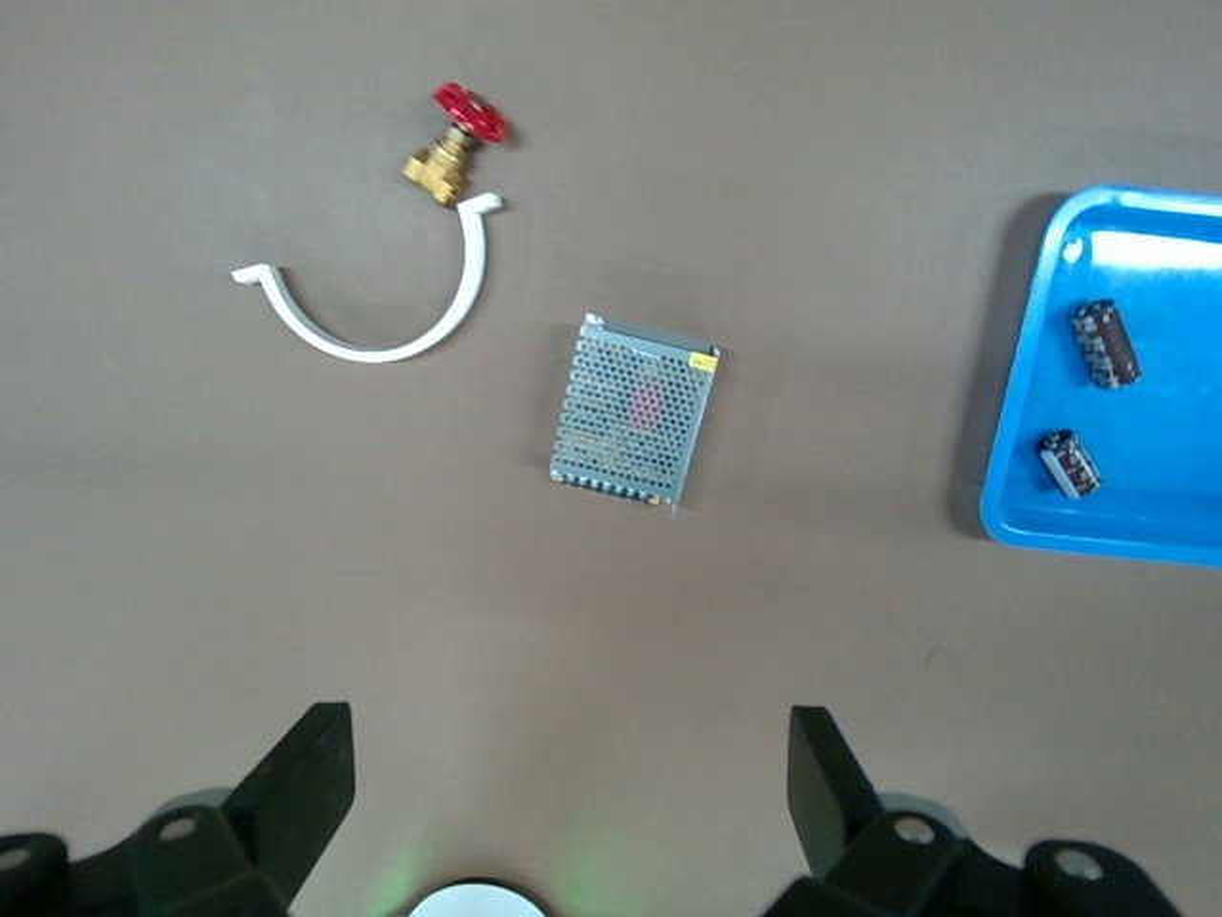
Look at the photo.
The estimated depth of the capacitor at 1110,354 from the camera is 0.53 meters.
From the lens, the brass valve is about 0.51 meters away.
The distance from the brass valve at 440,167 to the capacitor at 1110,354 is 0.49 meters.
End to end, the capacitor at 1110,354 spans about 0.07 meters.
